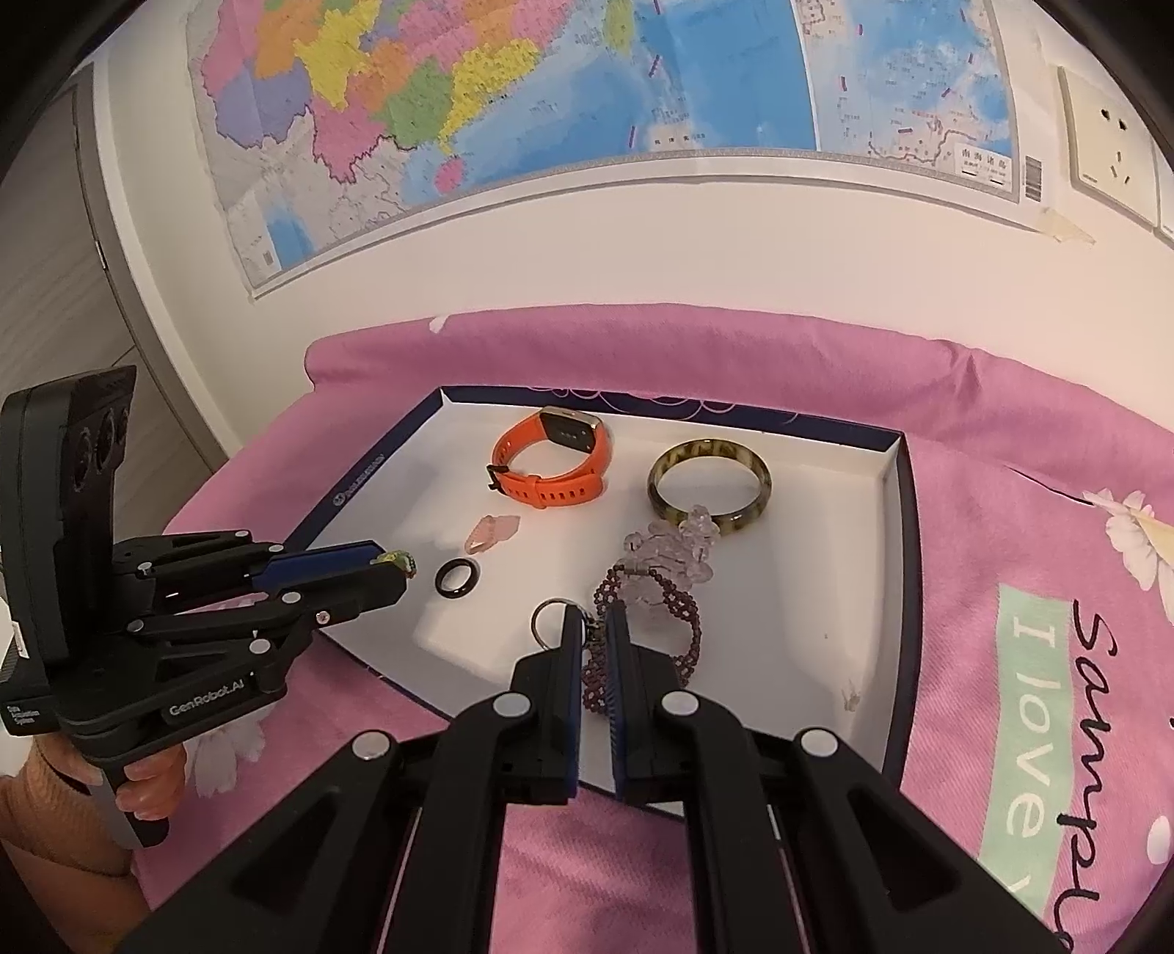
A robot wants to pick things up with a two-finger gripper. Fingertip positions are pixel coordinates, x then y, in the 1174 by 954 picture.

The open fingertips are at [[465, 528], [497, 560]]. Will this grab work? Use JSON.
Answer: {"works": true}

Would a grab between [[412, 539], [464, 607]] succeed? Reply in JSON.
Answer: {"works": false, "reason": "misses"}

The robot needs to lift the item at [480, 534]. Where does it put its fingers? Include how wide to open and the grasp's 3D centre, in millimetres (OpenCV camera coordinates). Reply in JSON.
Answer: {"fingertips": [[456, 507], [514, 568]], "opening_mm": 63, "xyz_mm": [-55, 14, 227]}

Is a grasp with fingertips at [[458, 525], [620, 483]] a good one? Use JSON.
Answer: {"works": false, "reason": "slips"}

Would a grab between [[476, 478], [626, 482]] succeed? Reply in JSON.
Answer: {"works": true}

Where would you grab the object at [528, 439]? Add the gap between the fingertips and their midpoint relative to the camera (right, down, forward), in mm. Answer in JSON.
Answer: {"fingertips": [[476, 490], [627, 443]], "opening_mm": 89, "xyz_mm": [-22, -23, 250]}

